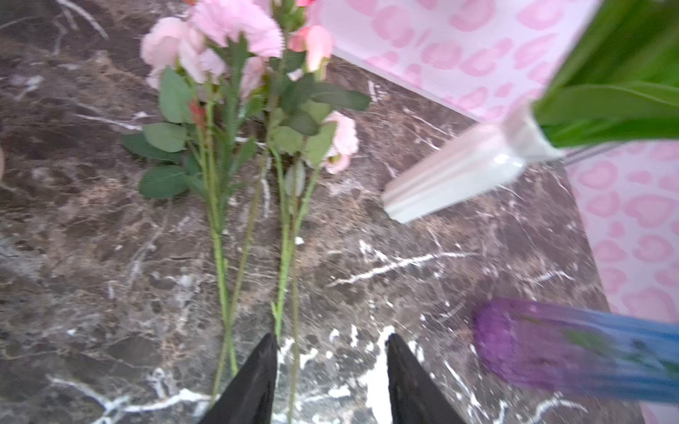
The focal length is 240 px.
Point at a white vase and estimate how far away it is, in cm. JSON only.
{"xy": [482, 159], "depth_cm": 21.0}
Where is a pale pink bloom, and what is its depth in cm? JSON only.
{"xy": [312, 39], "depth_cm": 27.5}
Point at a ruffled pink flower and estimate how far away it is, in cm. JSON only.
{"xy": [225, 18], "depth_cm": 18.7}
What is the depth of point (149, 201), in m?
0.220
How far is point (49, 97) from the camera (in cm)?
20.9
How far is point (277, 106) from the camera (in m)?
0.252
